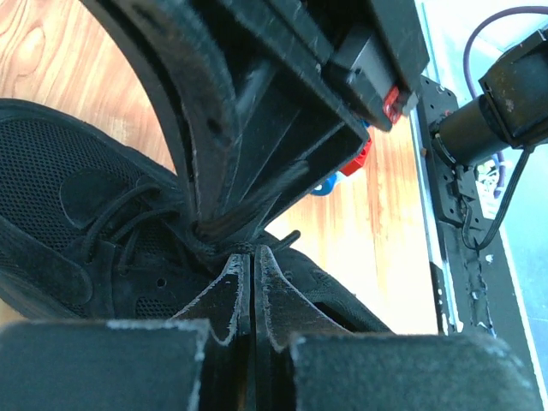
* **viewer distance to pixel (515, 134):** 35.8 centimetres
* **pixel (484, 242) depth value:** 39.4 centimetres
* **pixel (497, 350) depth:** 3.4 centimetres
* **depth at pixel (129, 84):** 26.6 centimetres
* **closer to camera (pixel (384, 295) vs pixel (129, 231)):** pixel (129, 231)
